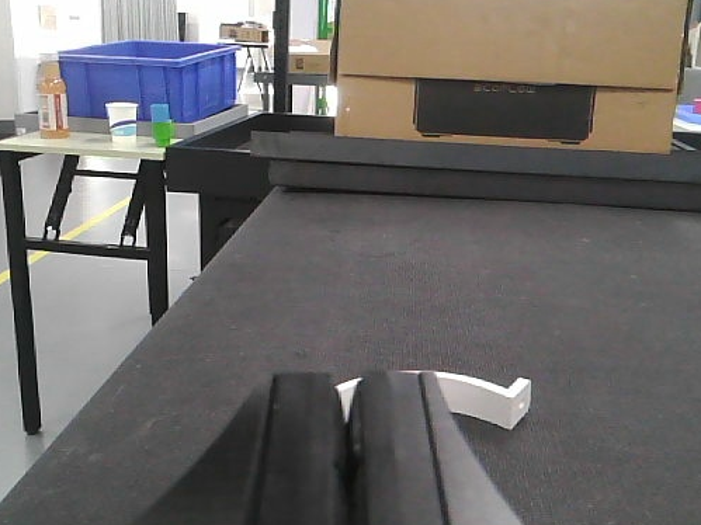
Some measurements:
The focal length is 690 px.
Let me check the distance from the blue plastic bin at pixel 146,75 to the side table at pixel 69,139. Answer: Roughly 243 millimeters in a straight line.
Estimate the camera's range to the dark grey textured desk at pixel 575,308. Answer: Roughly 608 millimeters.
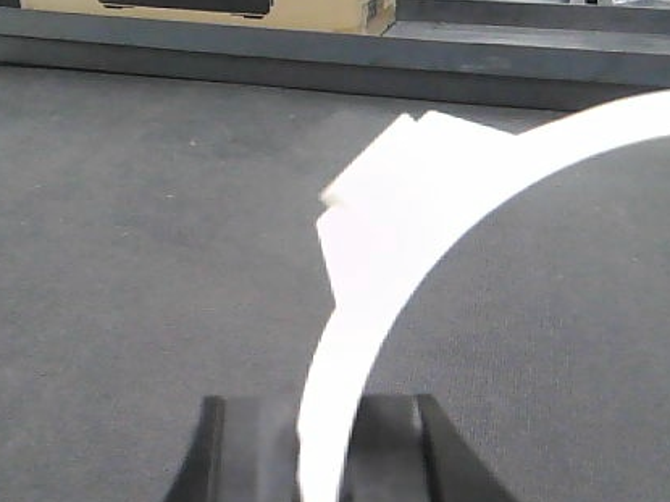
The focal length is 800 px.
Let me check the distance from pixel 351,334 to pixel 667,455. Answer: Roughly 474 millimeters in a straight line.
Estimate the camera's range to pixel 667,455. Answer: Roughly 512 millimeters.
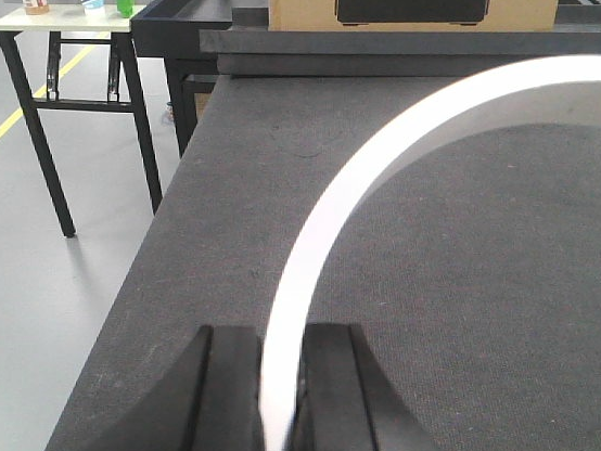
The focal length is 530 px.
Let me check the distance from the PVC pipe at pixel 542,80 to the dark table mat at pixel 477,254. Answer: Roughly 461 millimeters in a straight line.
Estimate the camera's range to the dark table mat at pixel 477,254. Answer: Roughly 558 millimeters.
